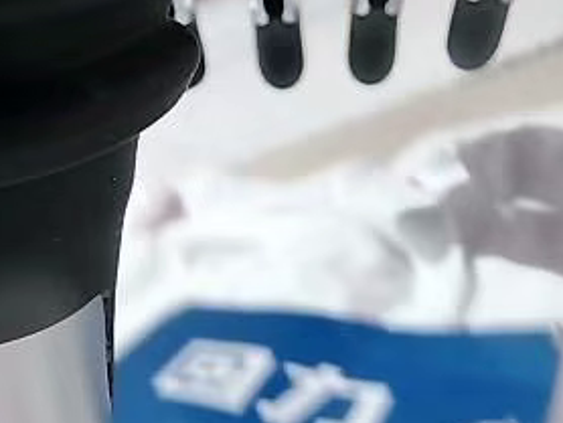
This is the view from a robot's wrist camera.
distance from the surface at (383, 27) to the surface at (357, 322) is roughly 0.090 meters
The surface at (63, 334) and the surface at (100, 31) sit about 0.038 meters from each other.
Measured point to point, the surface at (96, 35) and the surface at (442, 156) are 0.221 meters apart.
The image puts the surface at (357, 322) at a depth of 0.202 meters.
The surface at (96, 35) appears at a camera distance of 0.062 meters.
